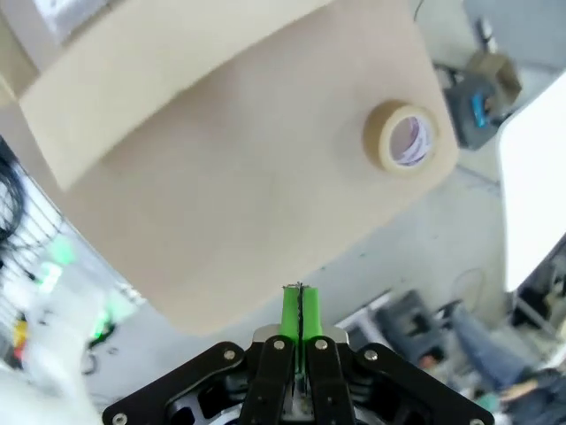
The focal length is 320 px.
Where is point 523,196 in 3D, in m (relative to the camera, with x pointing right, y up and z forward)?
(0.613, 0.064, 0.661)

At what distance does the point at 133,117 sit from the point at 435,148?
42.2cm

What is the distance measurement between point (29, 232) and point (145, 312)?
1151 mm

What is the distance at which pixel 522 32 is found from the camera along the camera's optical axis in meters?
1.432

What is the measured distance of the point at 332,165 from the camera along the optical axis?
0.474 m

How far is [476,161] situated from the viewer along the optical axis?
1.670 meters

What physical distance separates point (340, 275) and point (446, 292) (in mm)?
997

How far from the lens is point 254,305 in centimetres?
54.6

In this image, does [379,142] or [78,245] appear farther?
[78,245]

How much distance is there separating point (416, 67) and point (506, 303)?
10.240ft

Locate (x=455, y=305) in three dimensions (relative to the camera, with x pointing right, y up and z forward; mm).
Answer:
(1376, -671, 2260)

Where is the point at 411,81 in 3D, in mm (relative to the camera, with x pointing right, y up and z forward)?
(202, 220, 447)

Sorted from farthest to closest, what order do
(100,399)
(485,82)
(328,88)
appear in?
(100,399) → (485,82) → (328,88)

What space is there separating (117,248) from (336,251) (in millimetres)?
355

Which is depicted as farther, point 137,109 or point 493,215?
point 493,215

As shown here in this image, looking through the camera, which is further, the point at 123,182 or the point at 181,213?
the point at 181,213

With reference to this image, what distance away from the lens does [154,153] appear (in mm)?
396

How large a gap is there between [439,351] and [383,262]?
716 millimetres

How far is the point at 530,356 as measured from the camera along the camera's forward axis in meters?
2.133

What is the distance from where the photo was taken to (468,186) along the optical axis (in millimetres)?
1762

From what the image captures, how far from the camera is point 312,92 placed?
0.418 m

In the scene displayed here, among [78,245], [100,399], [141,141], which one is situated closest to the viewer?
[141,141]

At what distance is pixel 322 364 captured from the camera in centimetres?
9.2
